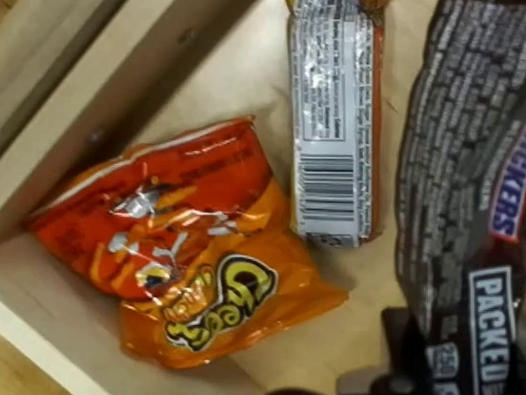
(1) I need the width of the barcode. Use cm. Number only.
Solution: 2.6
